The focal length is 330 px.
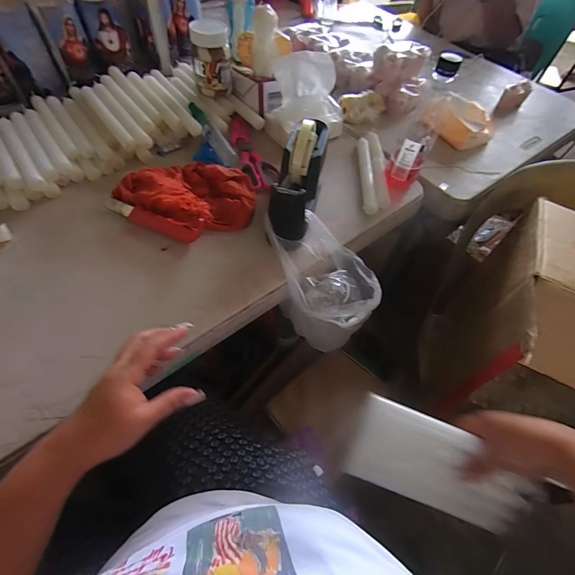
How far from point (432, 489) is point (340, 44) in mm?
972

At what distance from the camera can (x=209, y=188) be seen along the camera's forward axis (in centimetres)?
53.2

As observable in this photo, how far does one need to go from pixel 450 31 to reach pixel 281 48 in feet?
3.03

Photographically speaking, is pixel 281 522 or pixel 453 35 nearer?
pixel 281 522

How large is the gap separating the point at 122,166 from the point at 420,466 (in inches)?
25.50

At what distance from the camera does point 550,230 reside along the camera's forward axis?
0.52m

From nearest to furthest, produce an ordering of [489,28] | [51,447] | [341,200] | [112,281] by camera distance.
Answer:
[51,447] < [112,281] < [341,200] < [489,28]

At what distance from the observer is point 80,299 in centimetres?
42.5

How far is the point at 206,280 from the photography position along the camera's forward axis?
460 millimetres

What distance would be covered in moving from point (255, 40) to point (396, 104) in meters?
0.32

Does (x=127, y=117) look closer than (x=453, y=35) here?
Yes

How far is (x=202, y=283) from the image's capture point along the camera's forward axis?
18.00 inches

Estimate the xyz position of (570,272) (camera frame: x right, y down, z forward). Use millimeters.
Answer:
(402, -21, 462)

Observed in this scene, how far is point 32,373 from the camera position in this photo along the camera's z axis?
0.36m

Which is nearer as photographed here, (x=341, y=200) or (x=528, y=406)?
(x=341, y=200)

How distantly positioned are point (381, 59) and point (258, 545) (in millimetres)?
835

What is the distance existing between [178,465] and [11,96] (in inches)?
29.90

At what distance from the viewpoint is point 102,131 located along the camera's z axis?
22.51 inches

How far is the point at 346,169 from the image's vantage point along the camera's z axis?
0.61m

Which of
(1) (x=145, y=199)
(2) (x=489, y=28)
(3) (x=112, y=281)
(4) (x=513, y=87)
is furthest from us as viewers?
(2) (x=489, y=28)

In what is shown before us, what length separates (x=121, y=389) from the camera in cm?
29.5

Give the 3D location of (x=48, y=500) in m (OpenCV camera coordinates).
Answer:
(-0.196, 0.174, 0.266)

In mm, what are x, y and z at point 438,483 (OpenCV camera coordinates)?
(171, 222, 369)
